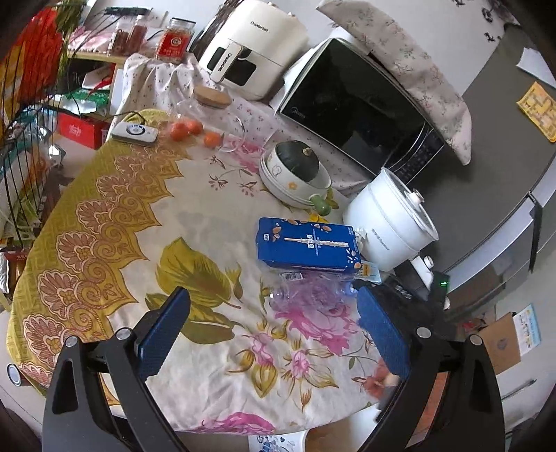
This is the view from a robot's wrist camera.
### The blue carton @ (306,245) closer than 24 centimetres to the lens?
no

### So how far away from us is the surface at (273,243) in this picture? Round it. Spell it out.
thirty-five centimetres

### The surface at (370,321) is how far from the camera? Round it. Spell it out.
nine centimetres

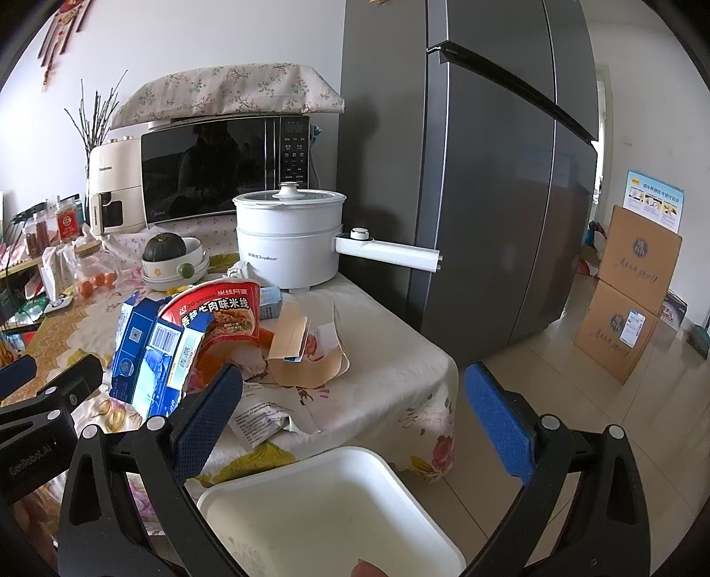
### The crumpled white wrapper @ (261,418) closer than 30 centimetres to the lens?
yes

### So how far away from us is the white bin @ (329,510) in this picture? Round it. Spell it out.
thirty-one centimetres

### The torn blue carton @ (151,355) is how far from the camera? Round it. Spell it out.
twenty-six centimetres

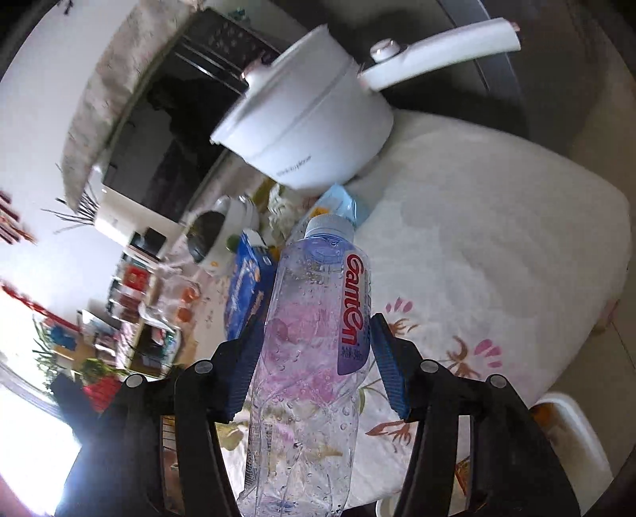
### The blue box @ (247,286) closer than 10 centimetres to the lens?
no

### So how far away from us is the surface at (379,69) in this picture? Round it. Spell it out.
twenty-one centimetres

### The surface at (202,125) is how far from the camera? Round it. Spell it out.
forty-one centimetres

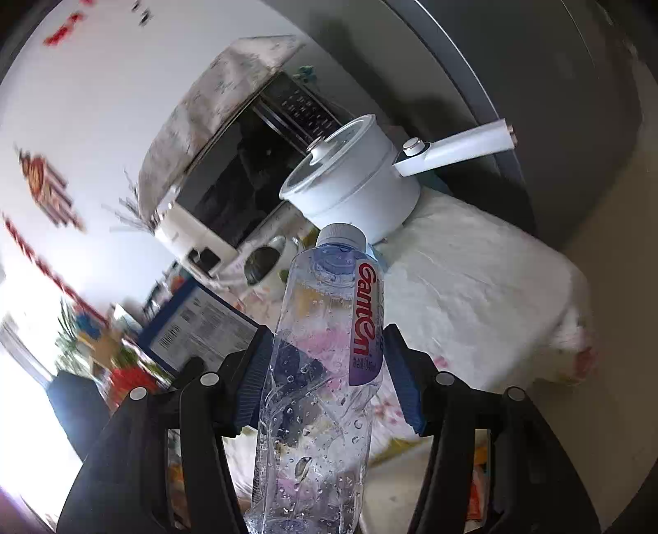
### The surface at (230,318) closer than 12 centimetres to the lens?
no

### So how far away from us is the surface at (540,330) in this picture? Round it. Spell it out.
eighteen centimetres

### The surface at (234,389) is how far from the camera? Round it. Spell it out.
seven centimetres

